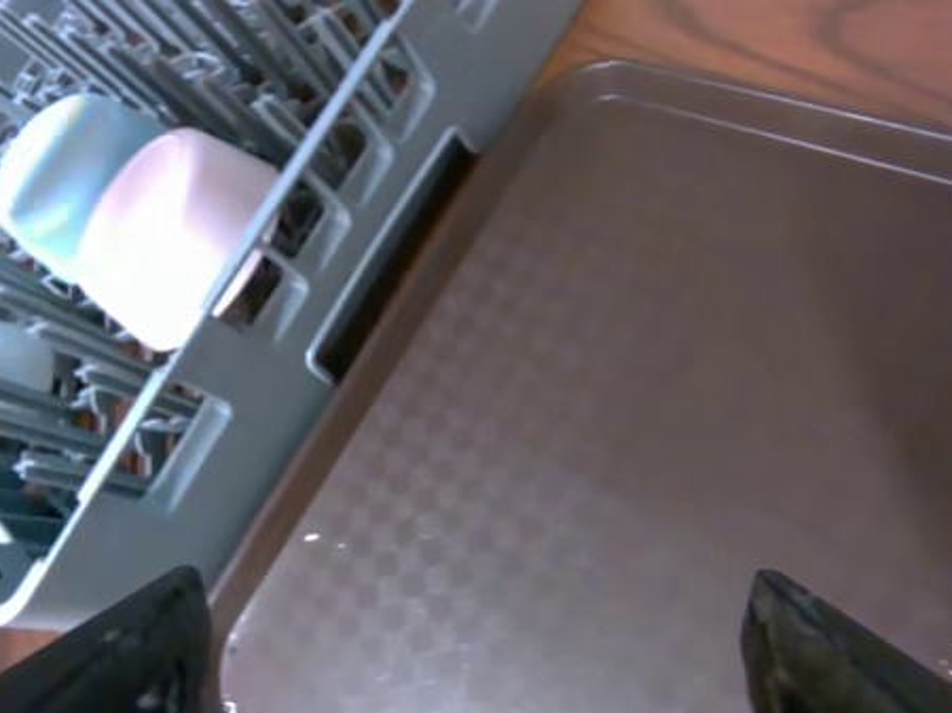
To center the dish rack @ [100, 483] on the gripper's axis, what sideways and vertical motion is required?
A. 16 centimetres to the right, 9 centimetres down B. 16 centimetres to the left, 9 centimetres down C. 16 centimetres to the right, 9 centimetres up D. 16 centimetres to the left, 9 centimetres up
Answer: B.
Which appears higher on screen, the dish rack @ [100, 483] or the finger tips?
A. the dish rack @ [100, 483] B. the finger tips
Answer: A.
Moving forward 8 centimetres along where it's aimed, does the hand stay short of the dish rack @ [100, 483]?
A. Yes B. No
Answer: A.
